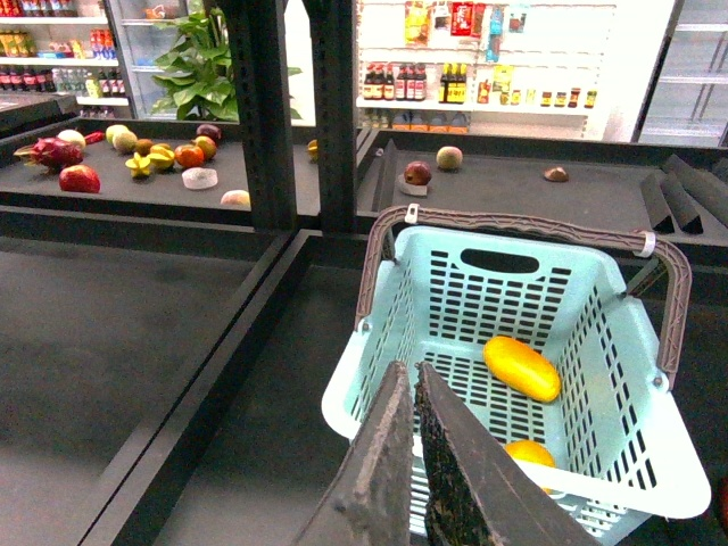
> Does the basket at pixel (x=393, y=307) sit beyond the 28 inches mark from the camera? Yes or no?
No
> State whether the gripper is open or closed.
Closed, or nearly so
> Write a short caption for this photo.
Gripper over a basket in a shop
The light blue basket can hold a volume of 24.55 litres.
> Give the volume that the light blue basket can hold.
24.55 litres
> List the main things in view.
Gripper, basket, fruit, dark counters, bottles, shelves, plant
